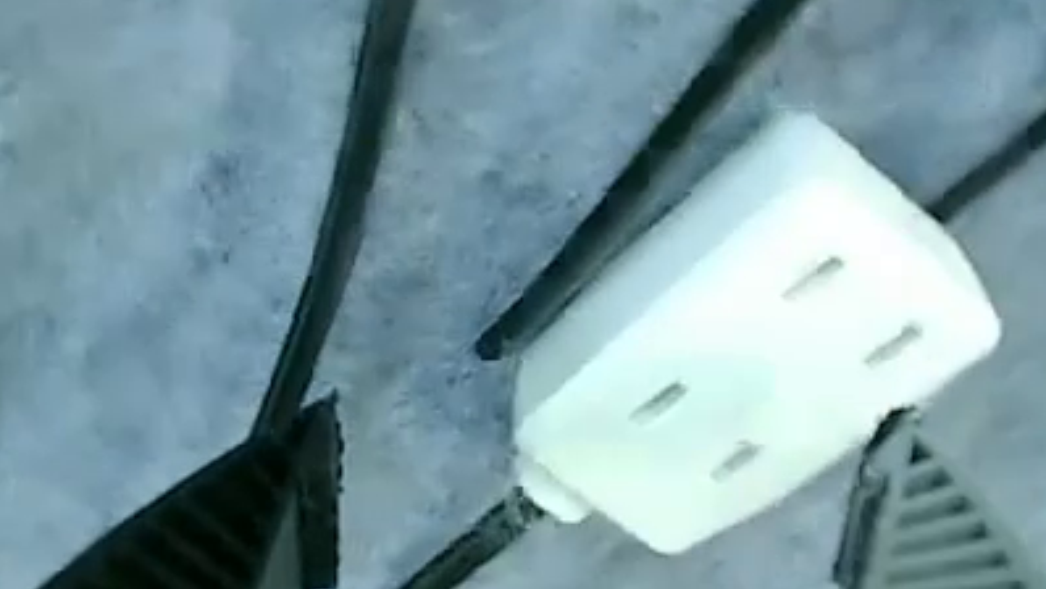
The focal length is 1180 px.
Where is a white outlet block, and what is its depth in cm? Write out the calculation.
Pixel: (755, 332)
Endpoints: (633, 246), (829, 466)
Apparent span = sqrt((829 - 633)^2 + (466 - 246)^2) = 295 px
Real span: about 3.7 cm
Distance = focal length * real span / apparent span = 1180 * 3.7 / 295 = 14.8 cm
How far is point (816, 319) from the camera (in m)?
0.135
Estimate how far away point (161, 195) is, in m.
0.139
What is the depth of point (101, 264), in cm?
14.3
